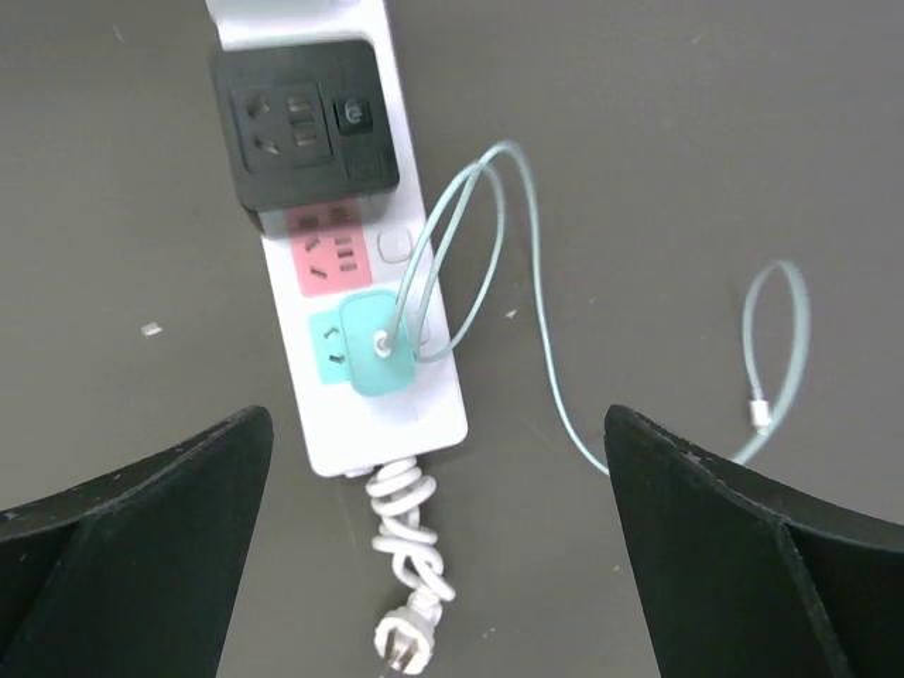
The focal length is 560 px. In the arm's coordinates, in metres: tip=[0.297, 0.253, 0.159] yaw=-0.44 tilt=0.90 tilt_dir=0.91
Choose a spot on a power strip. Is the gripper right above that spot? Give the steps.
Power strip: pixel (336, 254)
Spot straight below the gripper: (386, 391)
Error right in the picture ≈ -0.017 m
Error up in the picture ≈ 0.060 m
Picture right, in the arm's axes = (cos(yaw), sin(yaw)) = (cos(-0.44), sin(-0.44)) = (0.905, -0.426)
Picture up, in the arm's axes = (-sin(yaw), cos(yaw)) = (0.426, 0.905)
Move = error right × picture right + error up × picture up = -0.017 × (0.905, -0.426) + 0.060 × (0.426, 0.905) = (0.010, 0.062) m
New position = tip + move = (0.297, 0.253) + (0.010, 0.062) = (0.307, 0.315) m
Length of the move = √(0.010² + 0.062²) = 0.063 m
Lined up (within 0.02 m)? 0.063 ≥ 0.02, so no
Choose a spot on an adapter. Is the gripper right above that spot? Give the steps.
Adapter: pixel (302, 106)
Spot straight below the gripper: (386, 391)
Error right in the picture ≈ -0.035 m
Error up in the picture ≈ 0.105 m
Picture right, in the arm's axes = (cos(yaw), sin(yaw)) = (cos(-0.44), sin(-0.44)) = (0.905, -0.426)
Picture up, in the arm's axes = (-sin(yaw), cos(yaw)) = (0.426, 0.905)
Move = error right × picture right + error up × picture up = -0.035 × (0.905, -0.426) + 0.105 × (0.426, 0.905) = (0.013, 0.110) m
New position = tip + move = (0.297, 0.253) + (0.013, 0.110) = (0.310, 0.363) m
Length of the move = √(0.013² + 0.110²) = 0.111 m
Lined up (within 0.02 m)? 0.111 ≥ 0.02, so no
